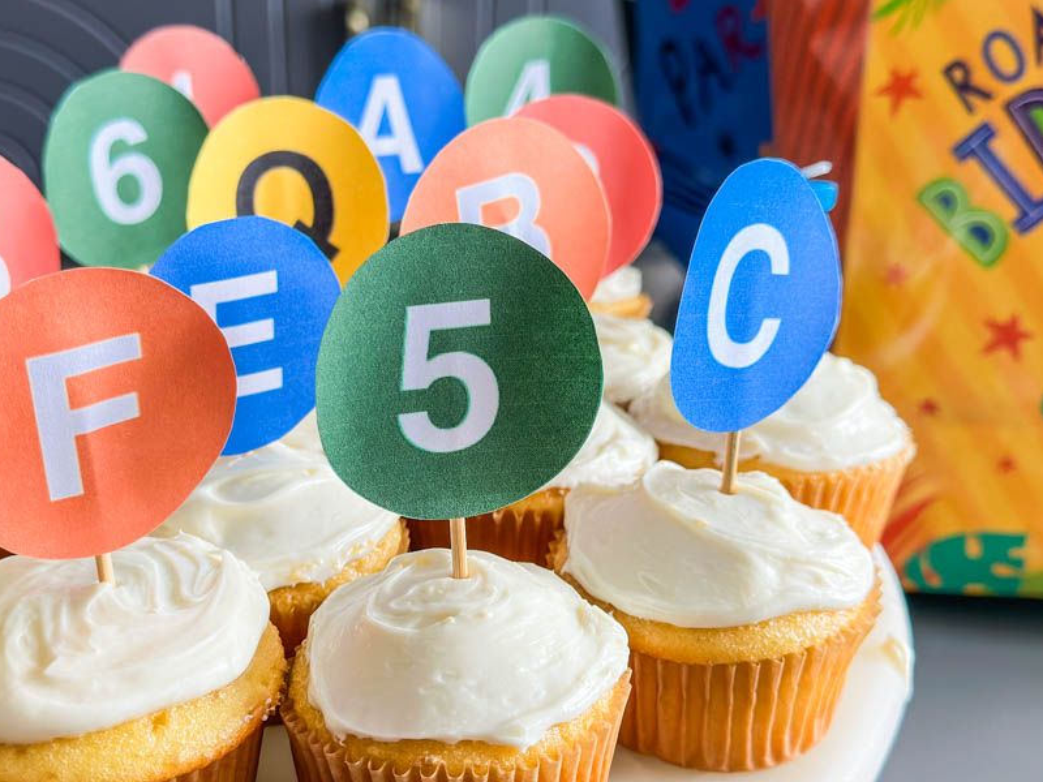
* **the cupcake topper @ (x=456, y=377) width estimate:** 0.05 metres
* **the cupcake topper @ (x=456, y=377) → the white frosting swirl @ (x=88, y=639) length:** 0.09 metres
